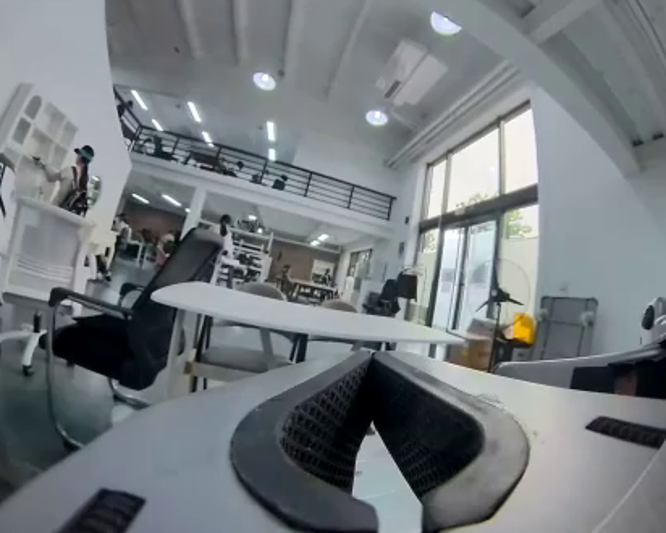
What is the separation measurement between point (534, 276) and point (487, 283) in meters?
0.867

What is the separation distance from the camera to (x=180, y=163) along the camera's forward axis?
528.8 cm

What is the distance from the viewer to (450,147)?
15.952 feet

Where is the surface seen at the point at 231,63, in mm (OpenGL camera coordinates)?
(-2853, 5214, -4983)

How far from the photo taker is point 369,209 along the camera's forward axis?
20.677 ft

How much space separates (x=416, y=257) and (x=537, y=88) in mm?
4178

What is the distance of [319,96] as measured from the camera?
578.6 centimetres

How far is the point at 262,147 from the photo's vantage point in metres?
5.924

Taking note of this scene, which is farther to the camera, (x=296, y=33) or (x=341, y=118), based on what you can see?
(x=341, y=118)

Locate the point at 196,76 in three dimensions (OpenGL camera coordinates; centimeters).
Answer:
(-377.2, 480.6, -492.0)

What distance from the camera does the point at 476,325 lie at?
9.959ft

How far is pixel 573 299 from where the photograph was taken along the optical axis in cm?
180.3

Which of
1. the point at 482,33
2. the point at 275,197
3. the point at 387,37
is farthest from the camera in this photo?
the point at 275,197

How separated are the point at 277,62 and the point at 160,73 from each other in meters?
3.260

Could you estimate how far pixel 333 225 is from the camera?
6207 millimetres

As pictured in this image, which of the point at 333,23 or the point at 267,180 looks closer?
the point at 333,23

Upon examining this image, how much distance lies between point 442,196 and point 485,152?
4.650 ft

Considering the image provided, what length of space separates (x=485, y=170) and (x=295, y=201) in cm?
429.3

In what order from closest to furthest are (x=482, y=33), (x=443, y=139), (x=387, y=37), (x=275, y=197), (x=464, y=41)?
(x=482, y=33), (x=464, y=41), (x=387, y=37), (x=443, y=139), (x=275, y=197)

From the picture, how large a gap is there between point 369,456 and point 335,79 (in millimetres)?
6608

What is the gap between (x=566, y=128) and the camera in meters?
1.961

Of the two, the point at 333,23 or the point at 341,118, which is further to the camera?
the point at 341,118

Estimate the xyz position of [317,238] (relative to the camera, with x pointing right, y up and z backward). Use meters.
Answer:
(-0.413, 0.744, -6.452)
